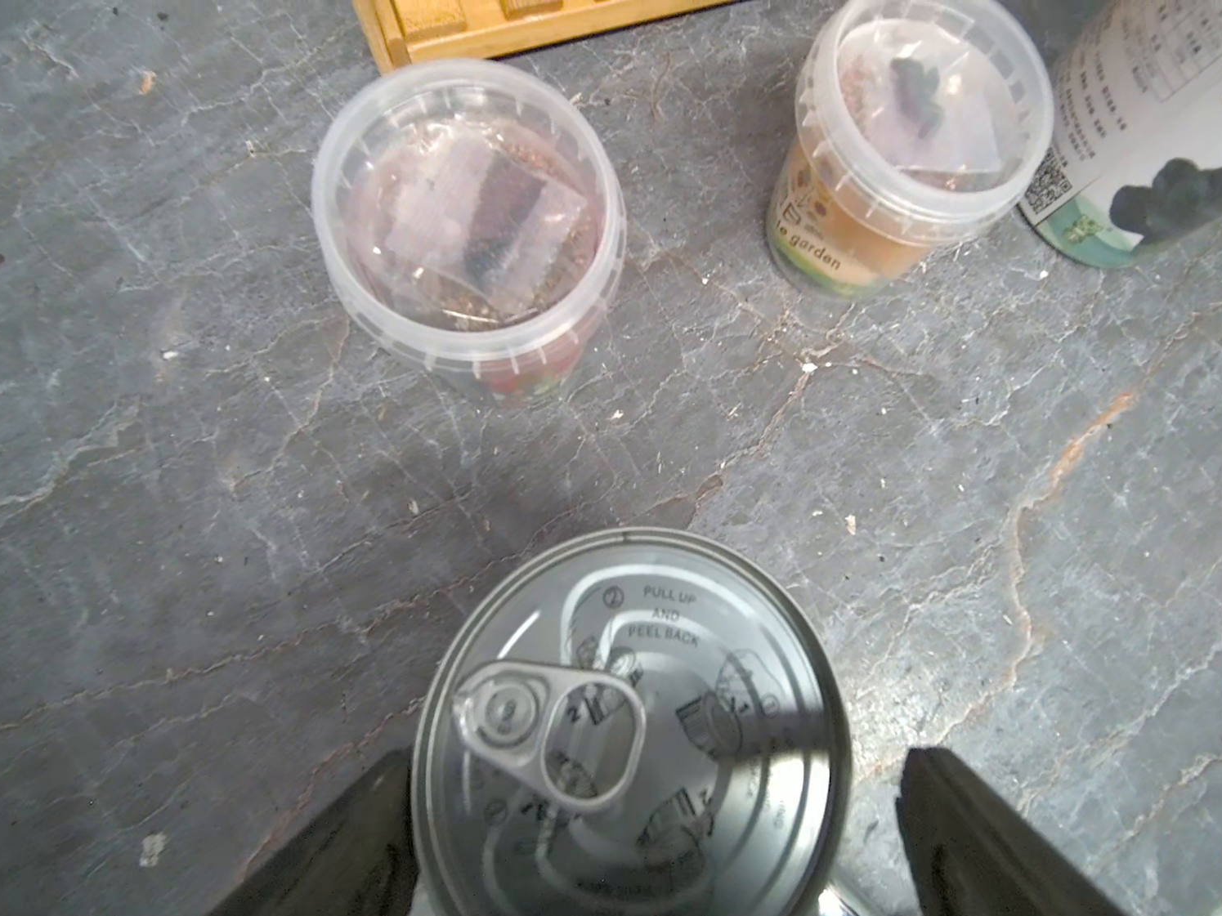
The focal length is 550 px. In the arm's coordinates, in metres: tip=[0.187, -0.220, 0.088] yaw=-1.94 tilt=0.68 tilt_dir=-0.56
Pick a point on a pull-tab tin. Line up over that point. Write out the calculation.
Pull-tab tin: at (628, 746)
Spot straight below the gripper: (658, 784)
Error right in the image ≈ -0.006 m
Error up in the image ≈ 0.007 m
Image right, in the arm's axes = (cos(yaw), sin(yaw)) = (cos(-1.94), sin(-1.94)) = (-0.361, -0.933)
Image up, in the arm's axes = (-sin(yaw), cos(yaw)) = (0.933, -0.361)
Move = error right * image right + error up * image up = -0.006 * (-0.361, -0.933) + 0.007 * (0.933, -0.361) = (0.009, 0.003) m
New position = tip + move = (0.187, -0.220) + (0.009, 0.003) = (0.196, -0.217) m
Length of the move = sqrt(0.009^2 + 0.003^2) = 0.009 m
Lined up before moving (within 0.02 m)? 0.009 < 0.02, so yes
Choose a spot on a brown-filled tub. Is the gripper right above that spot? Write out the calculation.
Brown-filled tub: at (910, 144)
Spot straight below the gripper: (658, 784)
Error right in the image ≈ 0.072 m
Error up in the image ≈ 0.141 m
Image right, in the arm's axes = (cos(yaw), sin(yaw)) = (cos(-1.94), sin(-1.94)) = (-0.361, -0.933)
Image up, in the arm's axes = (-sin(yaw), cos(yaw)) = (0.933, -0.361)
Move = error right * image right + error up * image up = 0.072 * (-0.361, -0.933) + 0.141 * (0.933, -0.361) = (0.106, -0.118) m
New position = tip + move = (0.187, -0.220) + (0.106, -0.118) = (0.293, -0.338) m
Length of the move = sqrt(0.106^2 + (-0.118)^2) = 0.159 m
Lined up (within 0.02 m)? 0.159 >= 0.02, so no
